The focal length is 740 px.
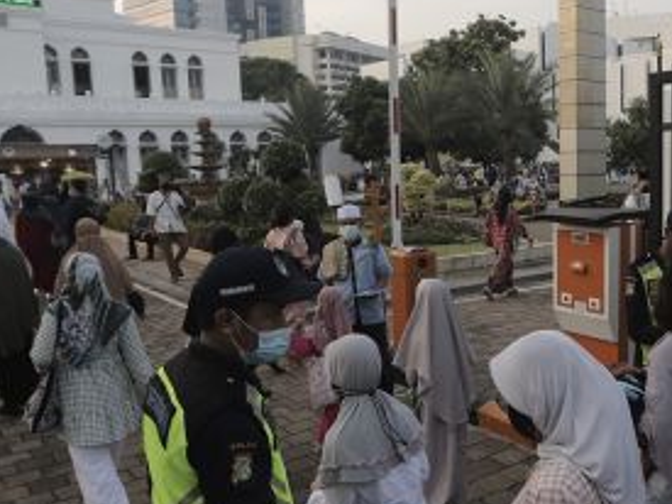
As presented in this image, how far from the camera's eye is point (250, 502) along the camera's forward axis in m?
2.16

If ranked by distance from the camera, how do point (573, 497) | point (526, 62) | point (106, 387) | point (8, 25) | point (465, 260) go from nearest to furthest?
point (573, 497), point (106, 387), point (465, 260), point (526, 62), point (8, 25)

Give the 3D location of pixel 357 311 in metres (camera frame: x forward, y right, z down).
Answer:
(6.63, 0.22, 0.52)

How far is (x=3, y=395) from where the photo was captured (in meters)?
7.45

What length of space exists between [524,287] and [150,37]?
131 feet

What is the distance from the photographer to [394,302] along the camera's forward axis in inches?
310

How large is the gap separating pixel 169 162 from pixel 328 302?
2381cm

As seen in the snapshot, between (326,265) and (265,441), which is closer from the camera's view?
(265,441)

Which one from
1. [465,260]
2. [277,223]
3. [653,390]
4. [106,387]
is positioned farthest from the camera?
[465,260]

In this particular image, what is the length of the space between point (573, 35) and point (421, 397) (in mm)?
6295

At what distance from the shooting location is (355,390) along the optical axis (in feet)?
10.3

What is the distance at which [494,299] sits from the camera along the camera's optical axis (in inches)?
427

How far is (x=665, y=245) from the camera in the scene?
12.9 feet

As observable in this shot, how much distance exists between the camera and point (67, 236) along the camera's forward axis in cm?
1145

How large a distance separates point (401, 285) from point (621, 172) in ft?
111

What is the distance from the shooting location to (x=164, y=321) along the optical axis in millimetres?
10910

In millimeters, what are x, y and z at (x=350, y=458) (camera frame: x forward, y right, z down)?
(3047, 76, 820)

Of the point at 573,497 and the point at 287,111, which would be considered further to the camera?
the point at 287,111

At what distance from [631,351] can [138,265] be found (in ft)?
39.5

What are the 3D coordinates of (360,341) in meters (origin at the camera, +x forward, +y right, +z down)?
(3.19, 0.12, 0.37)

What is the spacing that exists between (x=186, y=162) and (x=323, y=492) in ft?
140

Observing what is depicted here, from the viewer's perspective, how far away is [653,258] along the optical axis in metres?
4.32

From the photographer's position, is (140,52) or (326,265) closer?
(326,265)
